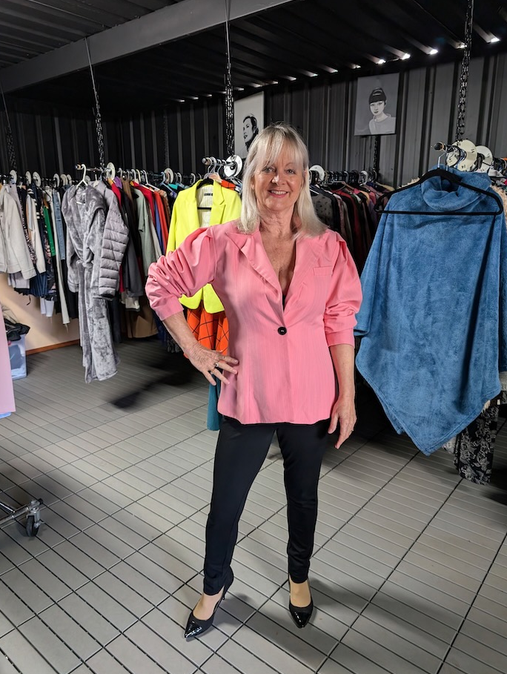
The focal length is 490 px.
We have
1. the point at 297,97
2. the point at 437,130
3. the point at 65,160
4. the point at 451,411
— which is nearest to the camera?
the point at 451,411

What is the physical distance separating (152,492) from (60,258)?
2.56 m

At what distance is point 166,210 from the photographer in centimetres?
386

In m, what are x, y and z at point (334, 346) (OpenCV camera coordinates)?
(0.29, 0.03, 1.74)

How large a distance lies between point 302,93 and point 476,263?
3.40m

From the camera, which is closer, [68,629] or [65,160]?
[68,629]

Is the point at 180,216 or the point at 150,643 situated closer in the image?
the point at 150,643

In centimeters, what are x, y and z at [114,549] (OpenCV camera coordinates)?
(-66, 101, 233)

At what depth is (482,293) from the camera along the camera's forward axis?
220 cm

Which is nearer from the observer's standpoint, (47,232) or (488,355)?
(488,355)

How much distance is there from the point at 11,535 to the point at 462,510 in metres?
2.33

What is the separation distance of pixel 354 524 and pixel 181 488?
1.00 m

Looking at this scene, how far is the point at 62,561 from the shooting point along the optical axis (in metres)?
2.26

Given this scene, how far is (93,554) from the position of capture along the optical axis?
2296mm

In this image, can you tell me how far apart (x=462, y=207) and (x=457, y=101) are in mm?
2386

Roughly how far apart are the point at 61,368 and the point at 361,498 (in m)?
3.51

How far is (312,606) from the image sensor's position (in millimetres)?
1935

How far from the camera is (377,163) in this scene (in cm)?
449

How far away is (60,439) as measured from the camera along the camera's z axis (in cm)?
349

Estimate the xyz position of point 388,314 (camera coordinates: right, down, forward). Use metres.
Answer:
(0.68, -0.11, 2.47)

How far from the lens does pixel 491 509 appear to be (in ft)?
8.66

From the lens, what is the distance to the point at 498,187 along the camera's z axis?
8.02 feet

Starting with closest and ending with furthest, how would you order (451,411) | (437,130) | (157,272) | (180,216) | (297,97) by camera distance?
(157,272)
(451,411)
(180,216)
(437,130)
(297,97)
